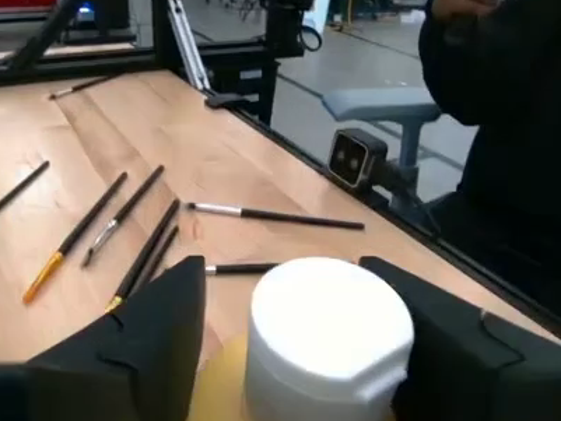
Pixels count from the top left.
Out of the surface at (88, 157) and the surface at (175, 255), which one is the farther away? The farther one is the surface at (88, 157).
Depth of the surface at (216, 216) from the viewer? 38.6cm.
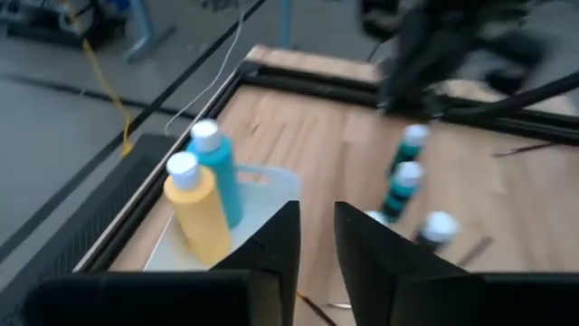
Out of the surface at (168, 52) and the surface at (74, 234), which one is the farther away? The farther one is the surface at (168, 52).
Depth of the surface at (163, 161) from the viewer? 47.3cm.
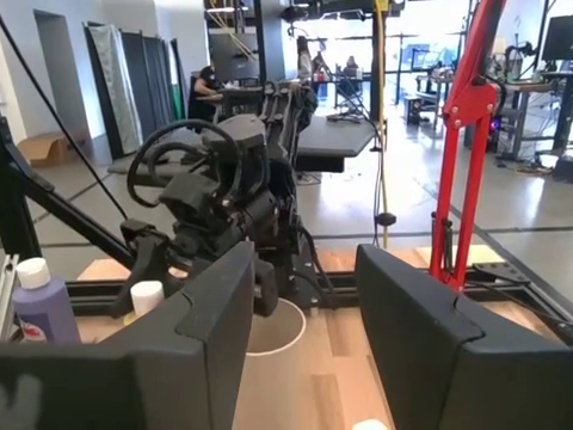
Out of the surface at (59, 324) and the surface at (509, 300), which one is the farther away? The farther one is the surface at (509, 300).
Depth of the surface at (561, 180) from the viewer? 377.2cm.
